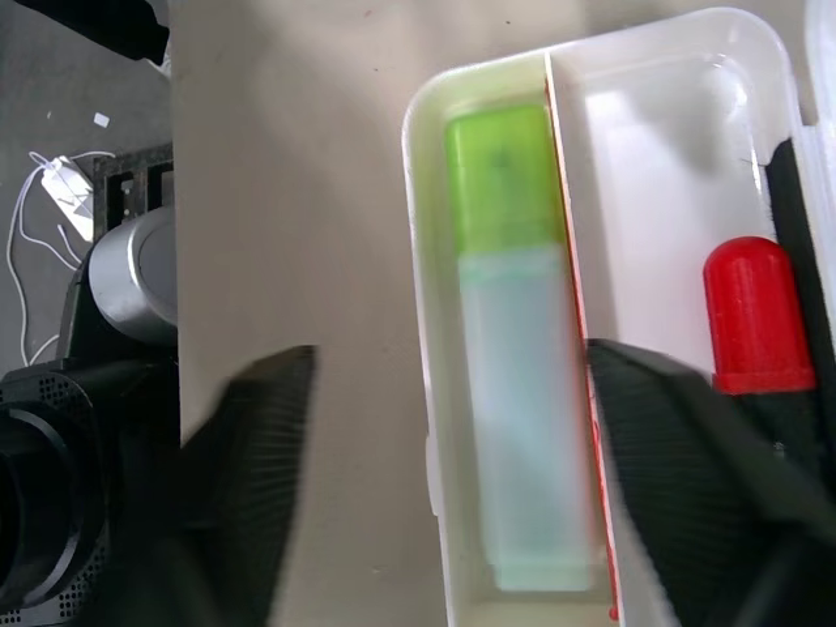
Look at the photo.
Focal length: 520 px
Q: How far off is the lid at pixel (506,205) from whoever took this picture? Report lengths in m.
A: 0.138m
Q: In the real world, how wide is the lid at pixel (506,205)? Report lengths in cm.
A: 2.9cm
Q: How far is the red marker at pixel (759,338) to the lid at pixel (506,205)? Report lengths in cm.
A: 6.8cm
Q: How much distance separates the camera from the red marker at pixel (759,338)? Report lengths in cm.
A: 11.6cm
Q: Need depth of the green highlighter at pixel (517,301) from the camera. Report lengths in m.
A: 0.134m
